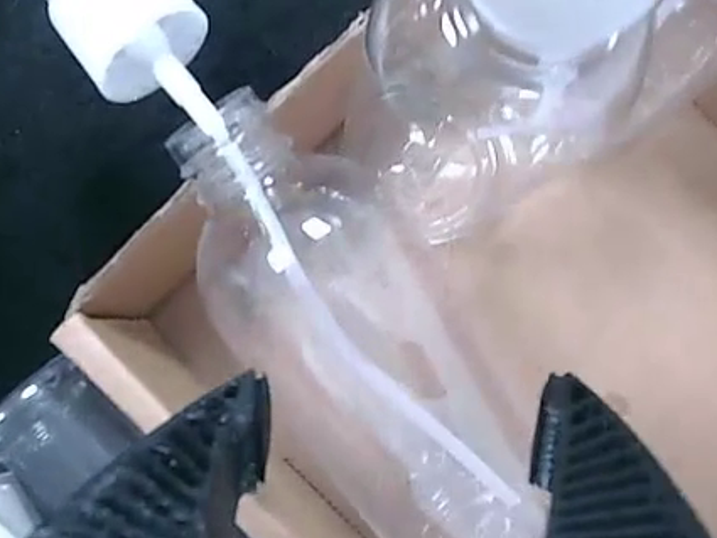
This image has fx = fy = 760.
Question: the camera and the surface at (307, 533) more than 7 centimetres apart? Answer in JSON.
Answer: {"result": true}

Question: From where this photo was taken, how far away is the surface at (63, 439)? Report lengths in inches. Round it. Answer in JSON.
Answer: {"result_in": 7}

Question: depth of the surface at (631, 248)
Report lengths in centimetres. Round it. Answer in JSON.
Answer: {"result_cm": 20}

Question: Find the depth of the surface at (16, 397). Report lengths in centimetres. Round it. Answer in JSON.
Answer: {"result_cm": 18}

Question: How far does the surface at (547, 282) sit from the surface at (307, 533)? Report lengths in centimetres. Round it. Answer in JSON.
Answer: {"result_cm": 9}

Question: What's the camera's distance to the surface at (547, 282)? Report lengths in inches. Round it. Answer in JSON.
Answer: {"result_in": 8}

